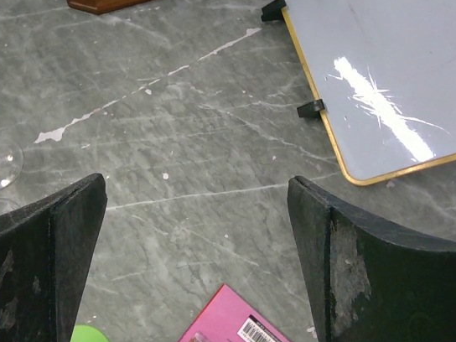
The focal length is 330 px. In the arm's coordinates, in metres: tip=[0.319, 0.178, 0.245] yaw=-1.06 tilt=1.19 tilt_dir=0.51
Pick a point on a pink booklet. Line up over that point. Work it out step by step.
Pink booklet: pixel (228, 320)
Going straight down, the gripper lands at: (205, 220)
Gap right in the image: about 0.025 m
Gap up in the image: about -0.102 m
Image right, in the arm's axes = (cos(yaw), sin(yaw)) = (cos(-1.06), sin(-1.06)) = (0.489, -0.872)
Image up, in the arm's axes = (-sin(yaw), cos(yaw)) = (0.872, 0.489)
Move = gap right * image right + gap up * image up = 0.025 * (0.489, -0.872) + (-0.102) * (0.872, 0.489) = (-0.077, -0.072) m
New position = tip + move = (0.319, 0.178) + (-0.077, -0.072) = (0.242, 0.106) m
Distance to move = sqrt((-0.077)^2 + (-0.072)^2) = 0.105 m
Lined up to begin with (within 0.02 m)? 0.105 >= 0.02, so no
